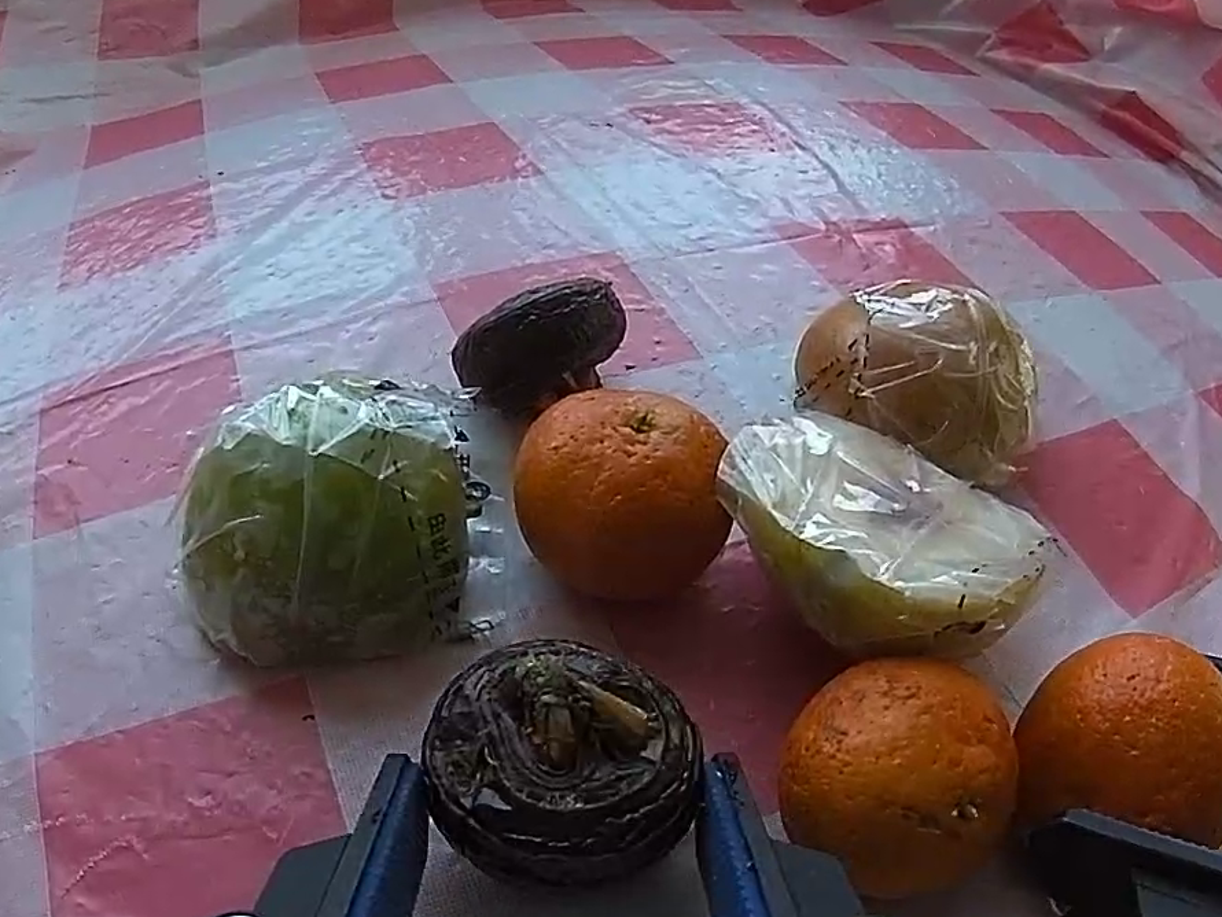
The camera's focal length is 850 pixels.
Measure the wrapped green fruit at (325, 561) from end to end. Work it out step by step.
Actual size ≈ 5.1 cm
Edges: (320, 379), (328, 662)
Apparent size = √((328 − 320)² + (662 − 379)²) = 283 px
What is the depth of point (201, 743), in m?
0.142
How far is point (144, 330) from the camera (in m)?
0.216
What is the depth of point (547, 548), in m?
0.152
